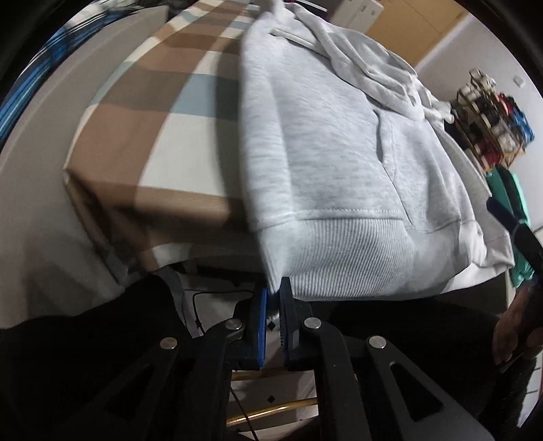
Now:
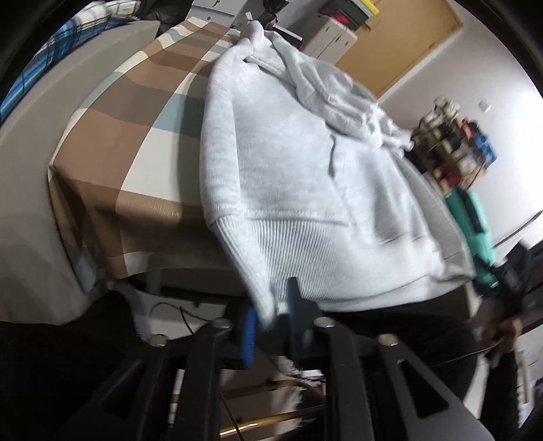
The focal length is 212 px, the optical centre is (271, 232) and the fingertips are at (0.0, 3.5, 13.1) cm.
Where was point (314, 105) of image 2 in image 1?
[352, 77]
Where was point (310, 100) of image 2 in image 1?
[347, 72]
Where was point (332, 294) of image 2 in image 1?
[386, 291]
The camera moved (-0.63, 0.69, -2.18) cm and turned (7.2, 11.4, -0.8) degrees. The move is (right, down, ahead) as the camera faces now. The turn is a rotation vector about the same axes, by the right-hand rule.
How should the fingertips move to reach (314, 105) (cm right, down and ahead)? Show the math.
Match in image 1: (352, 77)
Lens distortion: too large to triangulate
Estimated depth ≈ 24.4 cm
Right of the camera ≈ 5.8 cm
Down from the camera ≈ -17.1 cm
Offset = (right, down, depth) - fingertips = (5.8, -17.1, 24.4) - (0.0, 3.5, 13.1) = (5.8, -20.6, 11.3) cm
Would closing now pinch that exact spot? no
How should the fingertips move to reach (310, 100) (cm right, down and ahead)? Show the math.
Match in image 1: (347, 72)
Lens distortion: too large to triangulate
Estimated depth ≈ 24.4 cm
Right of the camera ≈ 5.4 cm
Down from the camera ≈ -18.0 cm
Offset = (right, down, depth) - fingertips = (5.4, -18.0, 24.4) - (0.0, 3.5, 13.1) = (5.4, -21.5, 11.3) cm
Would closing now pinch that exact spot? no
